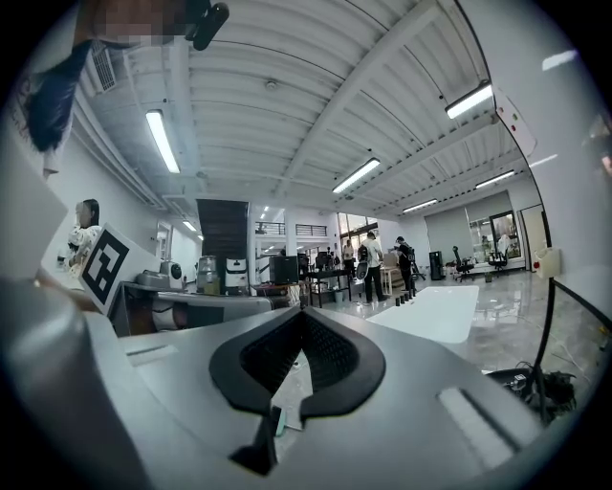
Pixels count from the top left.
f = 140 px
<question>Camera-to-spot at x=207, y=144 range?
[A] 5.5 feet
[B] 3.9 feet</question>
<answer>[A] 5.5 feet</answer>
<question>Find out if the spot at x=387, y=154 is farther than 10 feet from the camera
[A] No
[B] Yes</question>
<answer>[A] No</answer>
<question>Is the separation between the spot at x=225, y=194 and the camera under 14 feet?
[A] No
[B] Yes</question>
<answer>[B] Yes</answer>
<question>the spot at x=336, y=170 or the spot at x=254, y=126 nearer to camera
[A] the spot at x=254, y=126
[B] the spot at x=336, y=170</question>
<answer>[A] the spot at x=254, y=126</answer>
<question>is the spot at x=313, y=204 behind the spot at x=354, y=310 depth-wise
[A] No
[B] Yes</question>
<answer>[B] Yes</answer>
<question>The spot at x=336, y=170 is how far from the spot at x=207, y=144?
[A] 7.5 feet
[B] 38.1 feet
[C] 22.2 feet
[D] 12.9 feet</question>
<answer>[A] 7.5 feet</answer>
